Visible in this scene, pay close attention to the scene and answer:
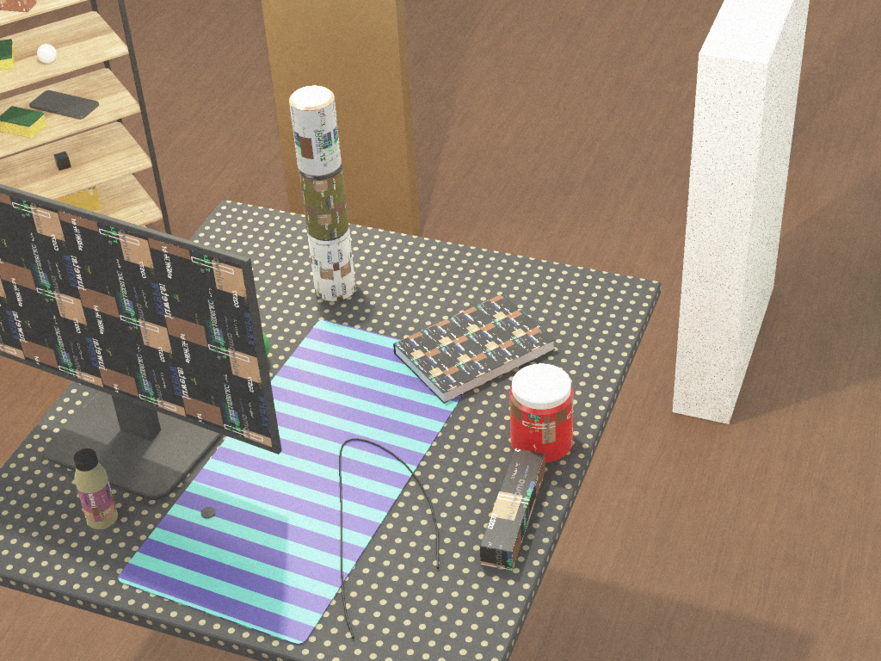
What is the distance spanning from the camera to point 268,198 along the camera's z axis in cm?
401.6

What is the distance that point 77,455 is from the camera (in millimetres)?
1962

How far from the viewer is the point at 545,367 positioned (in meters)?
2.053

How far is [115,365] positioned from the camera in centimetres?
204.2

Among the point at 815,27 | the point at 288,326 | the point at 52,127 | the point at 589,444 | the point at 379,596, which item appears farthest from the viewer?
the point at 815,27

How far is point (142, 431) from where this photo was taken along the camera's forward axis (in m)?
2.131

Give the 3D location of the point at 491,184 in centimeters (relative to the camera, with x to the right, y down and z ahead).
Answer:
(13.9, -39.6, 401.6)

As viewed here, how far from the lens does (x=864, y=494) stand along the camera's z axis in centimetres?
308.6

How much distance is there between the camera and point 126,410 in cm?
211.6

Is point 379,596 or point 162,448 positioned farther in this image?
point 162,448

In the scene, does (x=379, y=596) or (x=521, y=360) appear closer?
(x=379, y=596)

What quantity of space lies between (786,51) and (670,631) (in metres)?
1.156

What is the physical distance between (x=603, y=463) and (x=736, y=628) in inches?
19.80

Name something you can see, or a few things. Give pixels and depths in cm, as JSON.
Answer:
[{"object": "can", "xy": [315, 131], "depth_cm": 216.2}]

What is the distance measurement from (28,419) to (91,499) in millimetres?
1479

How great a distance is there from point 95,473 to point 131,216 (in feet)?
5.996

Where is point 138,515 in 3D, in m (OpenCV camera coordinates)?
(-0.417, 0.255, 2.038)

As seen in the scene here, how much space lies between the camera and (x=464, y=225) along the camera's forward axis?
3877 mm
